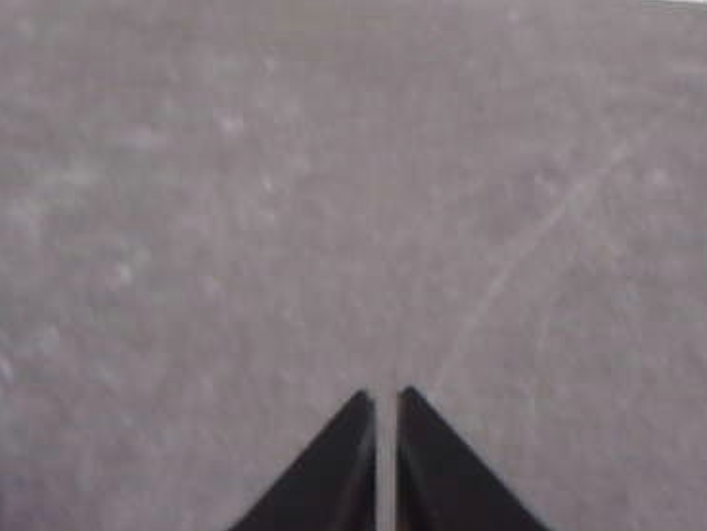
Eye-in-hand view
**Question:** How far are the surface at (556,230) and the surface at (79,363) from each other, in cm? Spell it out.
**Answer:** twenty-two centimetres

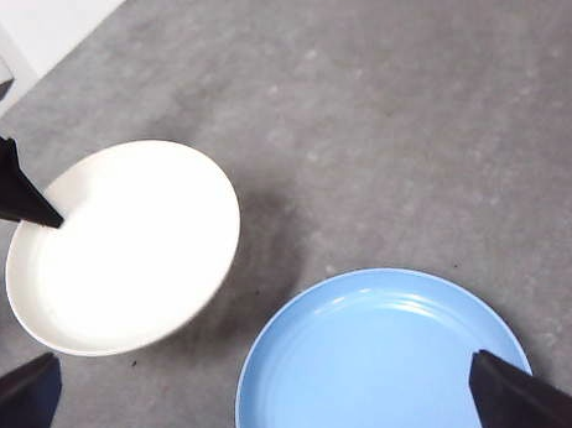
**Question:** How far are the white plate @ (125,250) and the blue plate @ (386,398) from each other, in cm? Spell it out.
**Answer:** twenty-four centimetres

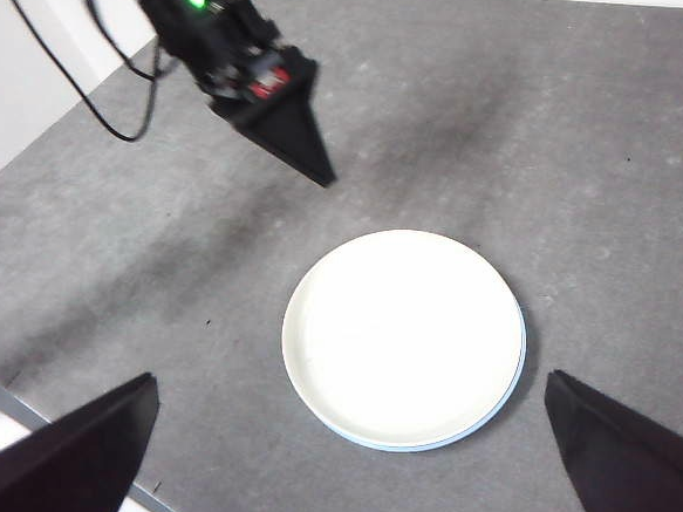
**Question:** How far are the surface at (464,266) and the white plate @ (400,334) from each other, in cm? Spell it out.
**Answer:** nine centimetres

